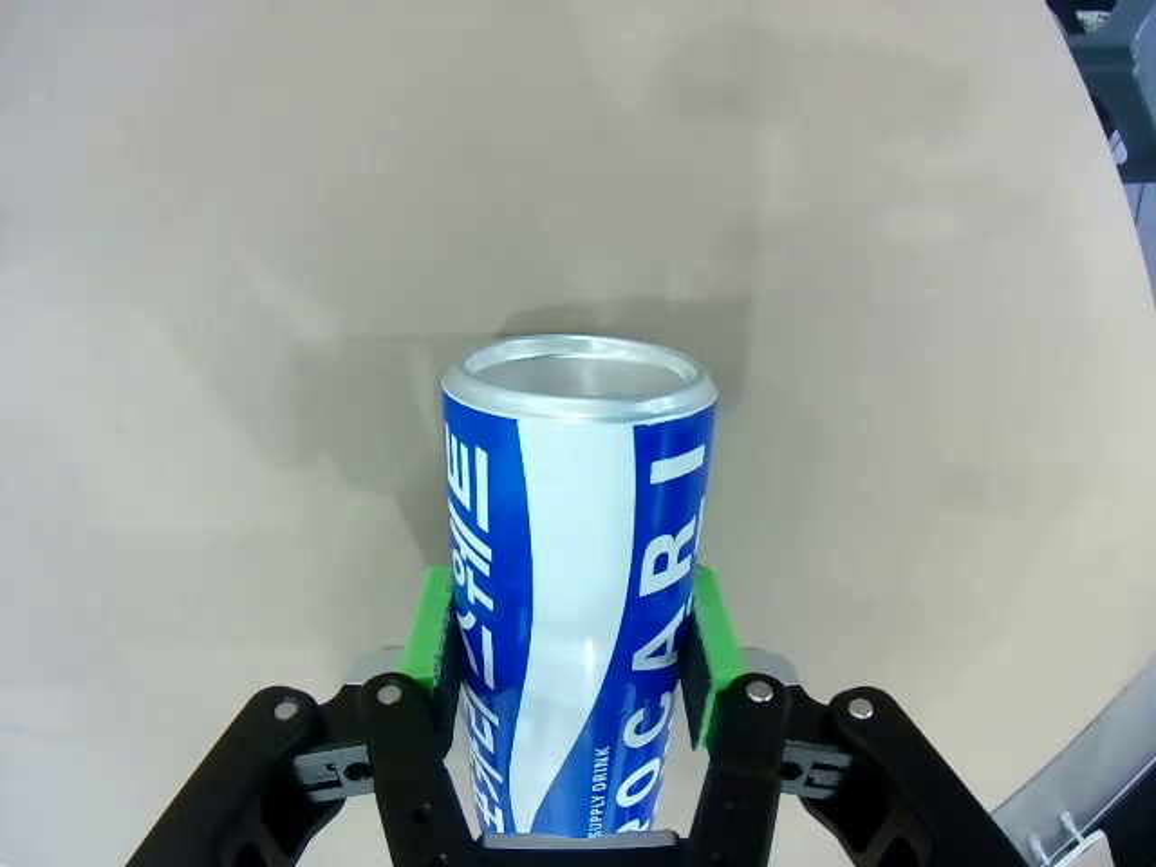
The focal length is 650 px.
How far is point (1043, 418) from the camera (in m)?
0.176
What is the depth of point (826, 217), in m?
0.142
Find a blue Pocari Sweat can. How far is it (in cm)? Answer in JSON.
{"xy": [575, 434], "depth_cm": 9.9}
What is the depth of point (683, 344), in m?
0.149
